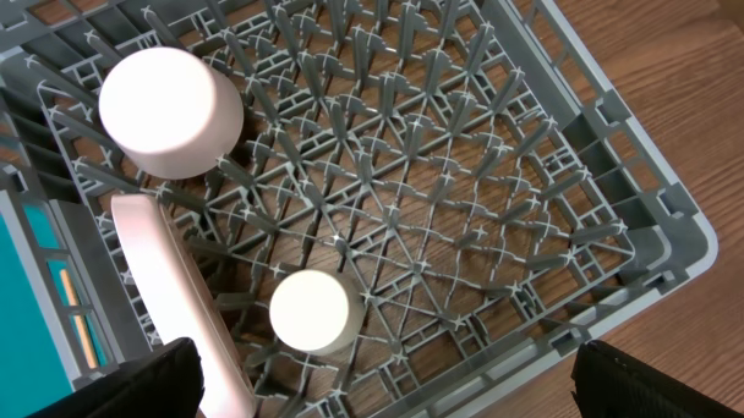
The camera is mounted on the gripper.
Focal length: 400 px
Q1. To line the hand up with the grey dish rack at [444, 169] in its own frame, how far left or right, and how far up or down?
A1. right by 54 mm, then down by 50 mm

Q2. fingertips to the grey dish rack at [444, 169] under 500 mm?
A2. yes

